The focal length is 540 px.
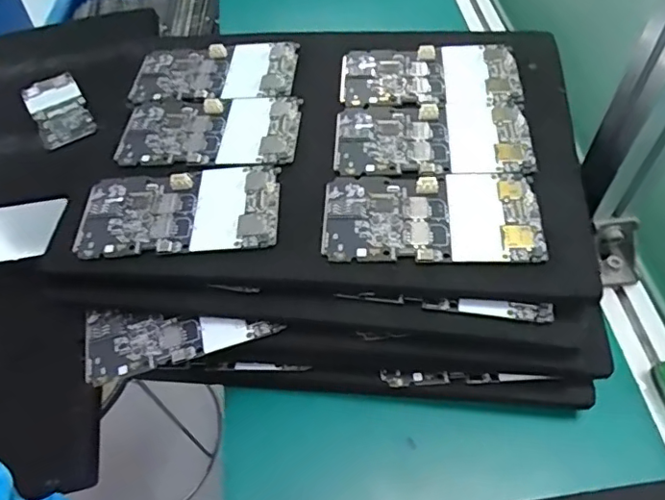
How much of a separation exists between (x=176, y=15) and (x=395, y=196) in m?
0.599

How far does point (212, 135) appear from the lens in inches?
15.25

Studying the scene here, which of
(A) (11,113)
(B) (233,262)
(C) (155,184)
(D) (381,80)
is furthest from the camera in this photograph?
(A) (11,113)

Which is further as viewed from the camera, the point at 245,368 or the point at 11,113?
the point at 11,113

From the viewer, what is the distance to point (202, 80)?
430 mm

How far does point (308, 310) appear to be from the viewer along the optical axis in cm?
33.5

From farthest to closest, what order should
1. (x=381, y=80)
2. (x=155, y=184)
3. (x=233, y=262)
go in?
(x=381, y=80) → (x=155, y=184) → (x=233, y=262)

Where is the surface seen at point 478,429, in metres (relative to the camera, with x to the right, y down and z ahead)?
(0.102, 0.125, 0.375)

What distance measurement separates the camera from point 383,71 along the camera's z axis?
0.416 metres

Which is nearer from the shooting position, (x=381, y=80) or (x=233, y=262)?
(x=233, y=262)

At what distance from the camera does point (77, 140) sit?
0.647 metres

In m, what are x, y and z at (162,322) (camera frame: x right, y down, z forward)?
(-0.112, 0.048, 0.355)

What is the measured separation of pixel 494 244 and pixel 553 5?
1628 mm

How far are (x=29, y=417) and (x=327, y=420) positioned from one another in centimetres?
39.6

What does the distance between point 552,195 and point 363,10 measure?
59.8cm

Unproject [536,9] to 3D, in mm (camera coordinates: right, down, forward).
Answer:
(631, -744, 1663)

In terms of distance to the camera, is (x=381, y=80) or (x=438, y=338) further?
(x=381, y=80)

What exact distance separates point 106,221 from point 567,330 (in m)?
0.295

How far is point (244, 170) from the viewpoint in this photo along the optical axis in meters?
0.366

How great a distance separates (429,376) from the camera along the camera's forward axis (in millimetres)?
361

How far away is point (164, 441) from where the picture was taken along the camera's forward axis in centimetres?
114.3

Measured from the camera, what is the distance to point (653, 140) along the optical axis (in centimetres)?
35.6

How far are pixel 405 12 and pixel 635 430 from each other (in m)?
0.700
